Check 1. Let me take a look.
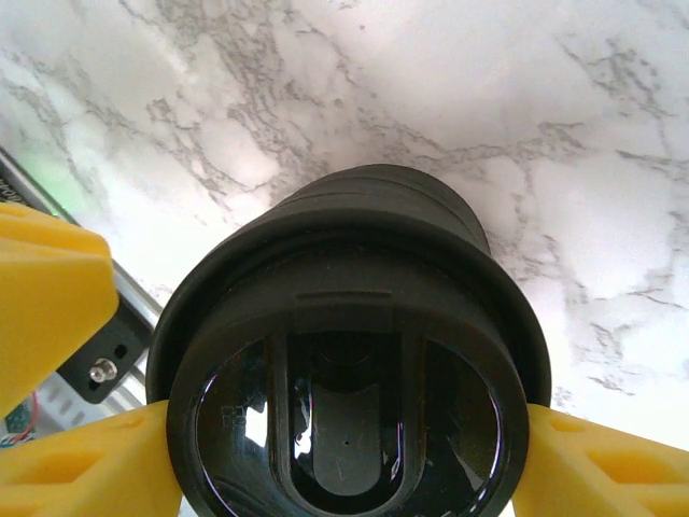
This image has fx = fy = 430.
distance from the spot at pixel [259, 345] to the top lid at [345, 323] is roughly 1.7 centimeters
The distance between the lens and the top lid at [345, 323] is 6.9 centimeters.
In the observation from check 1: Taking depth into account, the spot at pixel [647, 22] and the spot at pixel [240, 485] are 17.4 centimeters apart.
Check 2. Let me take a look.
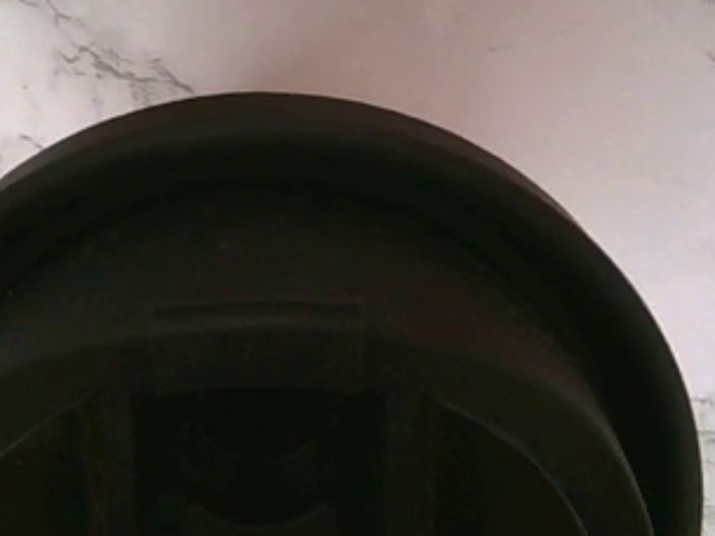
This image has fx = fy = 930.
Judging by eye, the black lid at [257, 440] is 7.6 centimeters from the camera.
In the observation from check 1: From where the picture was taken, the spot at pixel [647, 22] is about 13.3 centimeters away.
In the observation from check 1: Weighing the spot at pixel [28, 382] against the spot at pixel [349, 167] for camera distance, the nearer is the spot at pixel [28, 382].
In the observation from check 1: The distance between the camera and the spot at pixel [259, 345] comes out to 7.6 centimeters.
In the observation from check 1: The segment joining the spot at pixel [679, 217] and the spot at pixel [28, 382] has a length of 19.4 centimeters.
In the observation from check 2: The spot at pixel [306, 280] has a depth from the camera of 7.2 centimeters.
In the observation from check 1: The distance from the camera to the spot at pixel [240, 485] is 8.4 centimeters.
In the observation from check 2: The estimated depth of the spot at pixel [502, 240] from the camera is 8.6 centimeters.
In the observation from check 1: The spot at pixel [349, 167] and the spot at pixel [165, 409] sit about 11.8 centimeters from each other.
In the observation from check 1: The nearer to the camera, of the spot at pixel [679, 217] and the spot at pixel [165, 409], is the spot at pixel [165, 409].
